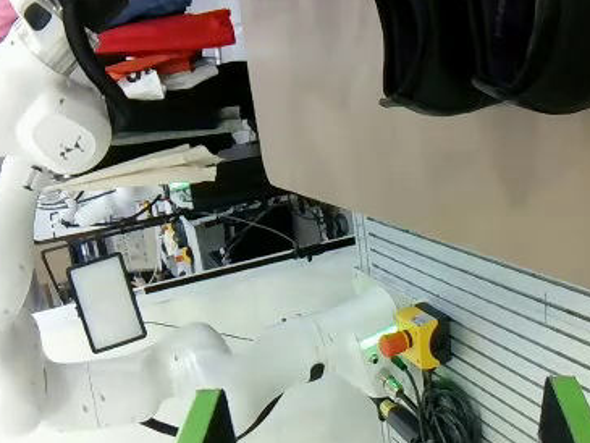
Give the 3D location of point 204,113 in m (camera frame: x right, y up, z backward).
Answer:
(-0.323, 0.376, -2.032)

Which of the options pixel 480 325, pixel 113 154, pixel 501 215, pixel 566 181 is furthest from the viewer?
pixel 113 154

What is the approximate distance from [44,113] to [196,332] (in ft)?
1.661

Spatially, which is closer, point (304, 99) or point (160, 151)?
point (304, 99)

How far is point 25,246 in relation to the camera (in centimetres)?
66.3

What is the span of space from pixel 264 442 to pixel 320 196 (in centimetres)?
91.2

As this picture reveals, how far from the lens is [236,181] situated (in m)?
2.990

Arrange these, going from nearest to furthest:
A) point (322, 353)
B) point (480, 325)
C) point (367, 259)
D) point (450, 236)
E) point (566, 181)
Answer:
1. point (566, 181)
2. point (450, 236)
3. point (480, 325)
4. point (322, 353)
5. point (367, 259)

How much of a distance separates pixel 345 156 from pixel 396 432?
1.956 feet

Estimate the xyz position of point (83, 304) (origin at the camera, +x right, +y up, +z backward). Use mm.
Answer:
(-446, -170, -1170)

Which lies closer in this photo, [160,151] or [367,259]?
[367,259]

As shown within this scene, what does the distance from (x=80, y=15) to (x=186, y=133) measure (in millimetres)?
1478

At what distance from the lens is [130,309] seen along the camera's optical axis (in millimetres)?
1185

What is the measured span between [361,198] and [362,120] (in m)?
0.103

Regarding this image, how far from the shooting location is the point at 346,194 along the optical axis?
778 mm

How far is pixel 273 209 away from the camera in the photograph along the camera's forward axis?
3.771m

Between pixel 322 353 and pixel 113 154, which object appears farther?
pixel 113 154

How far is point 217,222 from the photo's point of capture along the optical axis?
3.750 meters

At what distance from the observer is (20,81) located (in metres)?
0.548

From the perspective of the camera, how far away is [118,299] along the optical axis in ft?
3.870

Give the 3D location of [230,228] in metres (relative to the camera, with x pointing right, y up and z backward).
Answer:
(-0.418, -0.046, -3.765)

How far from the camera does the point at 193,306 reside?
129.7 centimetres

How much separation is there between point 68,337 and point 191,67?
3.518 feet
